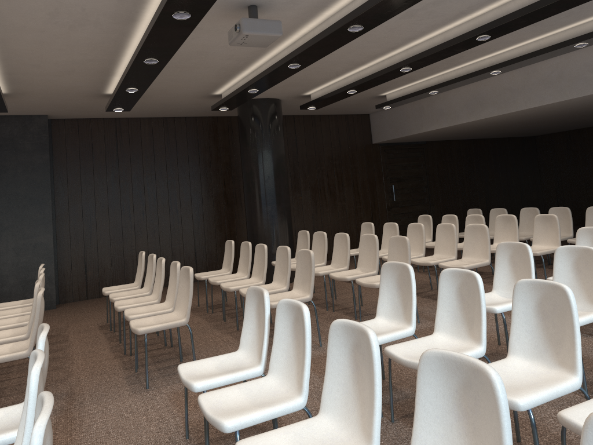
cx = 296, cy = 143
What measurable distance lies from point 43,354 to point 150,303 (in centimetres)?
337

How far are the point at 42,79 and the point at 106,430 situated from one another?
4.32m

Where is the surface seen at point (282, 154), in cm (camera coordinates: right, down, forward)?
(-24, 18, 880)

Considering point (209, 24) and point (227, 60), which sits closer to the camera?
point (209, 24)

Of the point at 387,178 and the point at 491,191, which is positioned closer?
the point at 387,178

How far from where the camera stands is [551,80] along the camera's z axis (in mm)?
7551

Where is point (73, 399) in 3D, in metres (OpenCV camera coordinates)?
(-1.79, 2.05, 4.08)

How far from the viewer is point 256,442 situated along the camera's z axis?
2.09 metres

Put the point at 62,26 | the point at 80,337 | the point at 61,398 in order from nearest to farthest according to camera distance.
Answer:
the point at 61,398, the point at 62,26, the point at 80,337

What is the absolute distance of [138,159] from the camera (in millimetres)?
9370

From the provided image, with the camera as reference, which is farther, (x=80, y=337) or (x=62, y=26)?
(x=80, y=337)

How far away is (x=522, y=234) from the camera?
27.4 feet

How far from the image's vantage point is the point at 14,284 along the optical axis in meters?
7.93

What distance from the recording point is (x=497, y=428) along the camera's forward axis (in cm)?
149

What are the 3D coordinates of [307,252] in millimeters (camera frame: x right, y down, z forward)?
(109, 1112, 5186)

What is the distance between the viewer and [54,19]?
4.38m

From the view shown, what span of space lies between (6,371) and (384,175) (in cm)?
846

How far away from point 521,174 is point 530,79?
6590 millimetres

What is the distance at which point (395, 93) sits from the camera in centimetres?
922

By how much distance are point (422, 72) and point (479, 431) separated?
6687 millimetres

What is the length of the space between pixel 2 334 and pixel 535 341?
440 cm

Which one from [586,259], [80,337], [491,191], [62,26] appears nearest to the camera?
[586,259]

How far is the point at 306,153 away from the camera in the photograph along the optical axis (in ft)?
35.8
